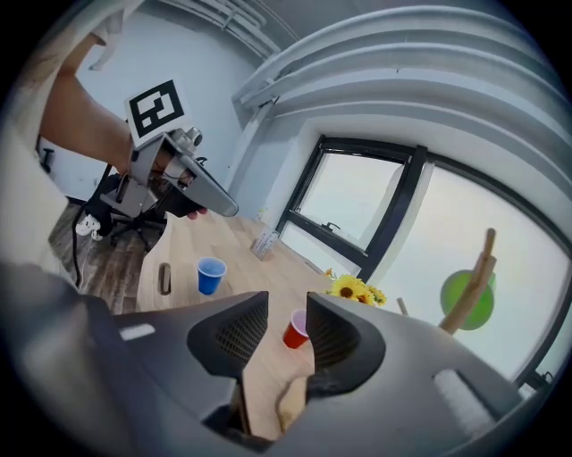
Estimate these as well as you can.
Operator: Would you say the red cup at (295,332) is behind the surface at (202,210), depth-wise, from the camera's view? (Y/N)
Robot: Y.
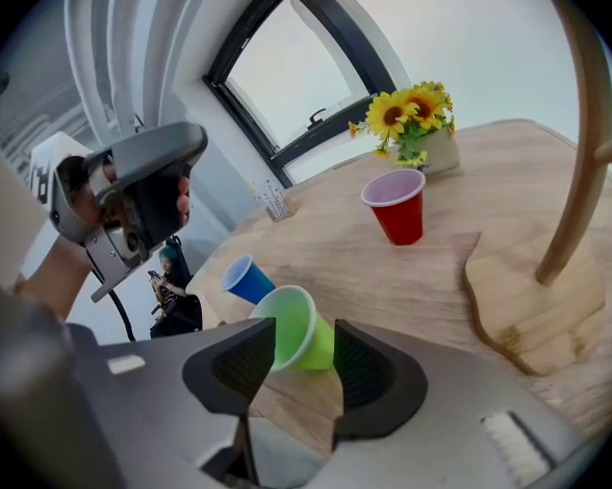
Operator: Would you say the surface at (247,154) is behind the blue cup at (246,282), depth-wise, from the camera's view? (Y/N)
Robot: Y.
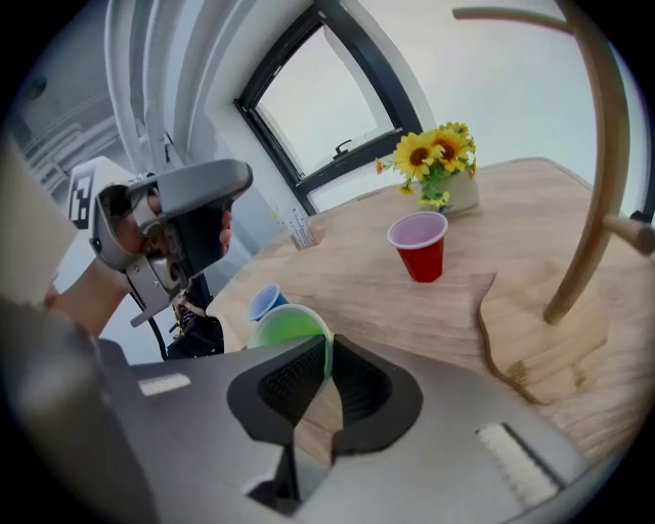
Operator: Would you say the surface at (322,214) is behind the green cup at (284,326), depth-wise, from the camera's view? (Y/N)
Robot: Y.
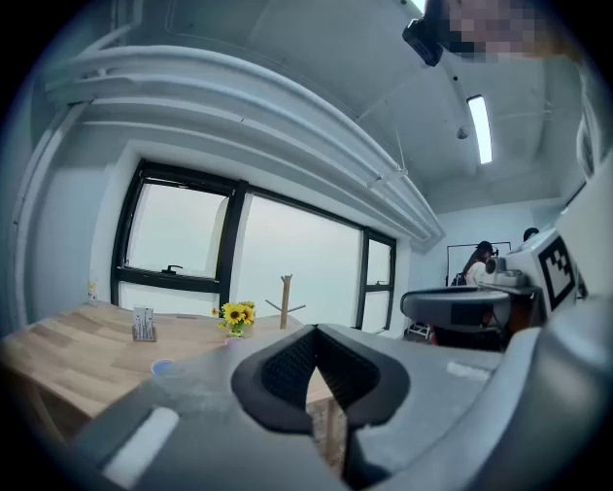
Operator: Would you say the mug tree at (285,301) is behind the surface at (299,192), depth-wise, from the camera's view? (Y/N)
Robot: N.
